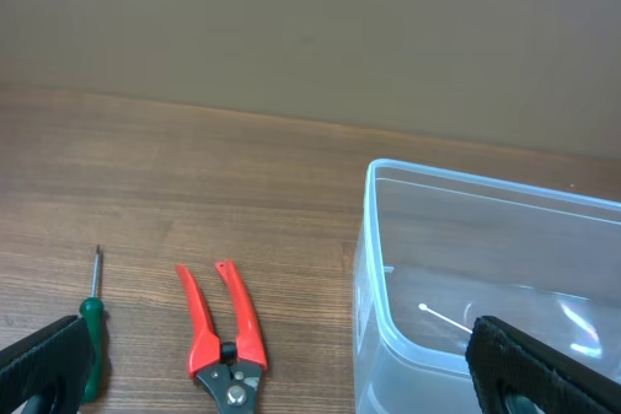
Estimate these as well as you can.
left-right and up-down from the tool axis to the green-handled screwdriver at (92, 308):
left by 5 in / down by 5 in
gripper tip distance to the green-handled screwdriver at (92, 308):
9 in
